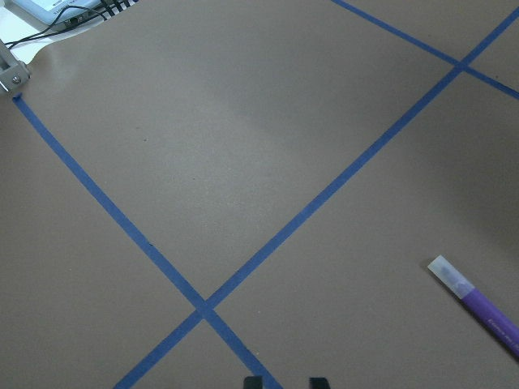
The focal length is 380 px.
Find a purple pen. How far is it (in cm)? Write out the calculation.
Location: (486, 313)
Edges: (472, 313), (486, 297)
Size in the image = sqrt((486 - 472)^2 + (313 - 297)^2) = 21 px
Real size ≈ 1.7 cm
Depth = focal length * real size / size in the image = 380 * 1.7 / 21 = 30.8 cm
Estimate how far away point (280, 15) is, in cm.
50.2
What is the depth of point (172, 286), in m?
0.331
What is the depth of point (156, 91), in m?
0.448
